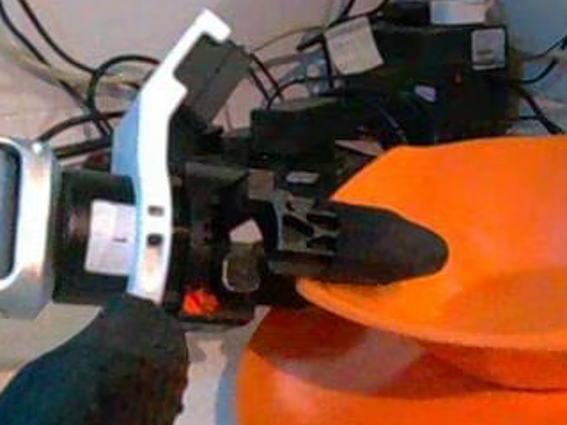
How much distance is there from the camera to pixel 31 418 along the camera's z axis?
72 mm

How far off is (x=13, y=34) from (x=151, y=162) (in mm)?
475

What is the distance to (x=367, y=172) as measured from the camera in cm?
33.4

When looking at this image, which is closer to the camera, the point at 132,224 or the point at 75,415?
the point at 75,415

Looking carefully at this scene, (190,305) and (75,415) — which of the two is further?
(190,305)

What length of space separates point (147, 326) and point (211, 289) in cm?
16.6

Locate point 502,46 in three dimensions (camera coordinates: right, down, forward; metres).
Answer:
(0.199, -0.150, 0.639)

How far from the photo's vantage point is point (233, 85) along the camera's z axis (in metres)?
0.291

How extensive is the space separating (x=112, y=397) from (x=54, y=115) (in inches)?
26.06

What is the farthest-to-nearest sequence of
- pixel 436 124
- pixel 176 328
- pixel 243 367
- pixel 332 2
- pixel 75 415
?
pixel 332 2
pixel 436 124
pixel 243 367
pixel 176 328
pixel 75 415

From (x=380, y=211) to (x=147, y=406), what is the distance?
203mm

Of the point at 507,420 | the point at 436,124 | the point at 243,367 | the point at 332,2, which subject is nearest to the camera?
the point at 507,420

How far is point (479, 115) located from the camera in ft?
2.096

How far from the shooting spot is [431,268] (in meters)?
0.286

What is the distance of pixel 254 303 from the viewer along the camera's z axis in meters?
0.270

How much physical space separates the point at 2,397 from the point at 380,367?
0.222 metres

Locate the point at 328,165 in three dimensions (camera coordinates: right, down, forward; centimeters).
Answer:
(3.4, -3.3, 52.1)

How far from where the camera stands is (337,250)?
264 mm

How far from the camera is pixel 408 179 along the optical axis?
13.30 inches

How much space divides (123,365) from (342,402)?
193 millimetres

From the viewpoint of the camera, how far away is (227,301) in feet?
0.867

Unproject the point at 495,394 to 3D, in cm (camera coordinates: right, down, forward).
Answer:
(8.0, 6.9, 25.7)

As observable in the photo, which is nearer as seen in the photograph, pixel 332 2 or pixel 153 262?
pixel 153 262
